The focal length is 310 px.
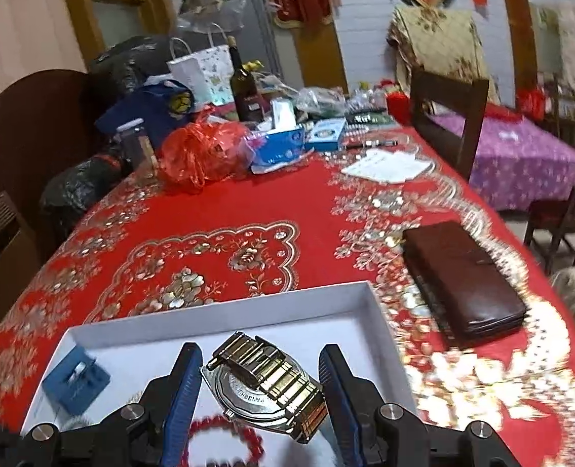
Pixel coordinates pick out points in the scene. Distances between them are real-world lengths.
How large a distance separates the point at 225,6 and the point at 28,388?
1.95 meters

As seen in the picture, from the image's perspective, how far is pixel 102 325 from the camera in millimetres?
285

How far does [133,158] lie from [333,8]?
2.27 meters

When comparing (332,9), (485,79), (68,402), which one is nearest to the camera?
(68,402)

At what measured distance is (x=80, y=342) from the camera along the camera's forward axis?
29.1 centimetres

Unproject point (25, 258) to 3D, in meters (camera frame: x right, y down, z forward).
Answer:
(-0.823, 0.050, 0.732)

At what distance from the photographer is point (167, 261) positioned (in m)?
0.43

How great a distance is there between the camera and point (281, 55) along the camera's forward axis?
7.648ft

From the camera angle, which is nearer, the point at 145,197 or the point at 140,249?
the point at 140,249

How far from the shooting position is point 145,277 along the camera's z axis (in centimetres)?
40.2

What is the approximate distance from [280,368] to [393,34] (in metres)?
2.75

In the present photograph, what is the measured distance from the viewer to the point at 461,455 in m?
0.06

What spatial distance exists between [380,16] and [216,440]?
2.87 metres

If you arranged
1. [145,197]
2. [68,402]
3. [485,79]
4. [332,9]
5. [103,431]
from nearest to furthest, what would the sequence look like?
[103,431]
[68,402]
[485,79]
[145,197]
[332,9]

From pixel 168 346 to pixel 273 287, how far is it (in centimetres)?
13.0

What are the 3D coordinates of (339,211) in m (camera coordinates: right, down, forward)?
(0.076, -0.032, 0.454)

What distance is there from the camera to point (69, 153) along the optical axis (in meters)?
1.08

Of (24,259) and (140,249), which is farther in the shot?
(24,259)

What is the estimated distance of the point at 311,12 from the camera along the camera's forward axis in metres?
2.06

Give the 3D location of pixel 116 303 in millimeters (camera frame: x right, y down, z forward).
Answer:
(-227, 89, 365)

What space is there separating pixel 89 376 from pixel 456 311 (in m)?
0.34

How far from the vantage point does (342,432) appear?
7.7 cm
